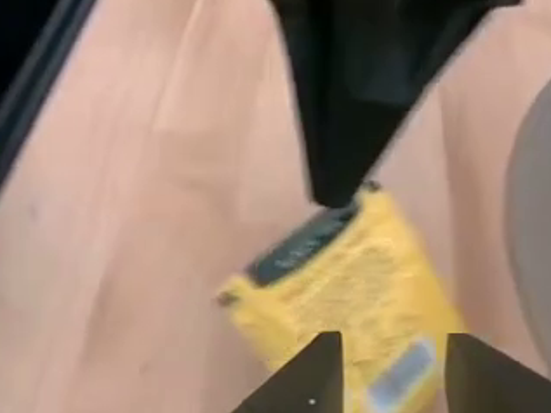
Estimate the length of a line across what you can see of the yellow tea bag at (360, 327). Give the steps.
Physical size: about 7.3 cm
Endpoints: (292, 233), (420, 408)
Apparent size = sqrt((420 - 292)^2 + (408 - 233)^2) = 217 px
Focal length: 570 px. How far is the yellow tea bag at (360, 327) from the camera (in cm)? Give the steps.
Distance from the camera = focal length * physical size / apparent size = 570 * 7.3 / 217 = 19.2 cm
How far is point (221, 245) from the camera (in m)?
0.231
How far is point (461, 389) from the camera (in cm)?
9.6
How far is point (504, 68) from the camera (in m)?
0.303
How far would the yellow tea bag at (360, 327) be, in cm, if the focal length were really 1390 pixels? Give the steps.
Distance from the camera = focal length * physical size / apparent size = 1390 * 7.3 / 217 = 46.8 cm
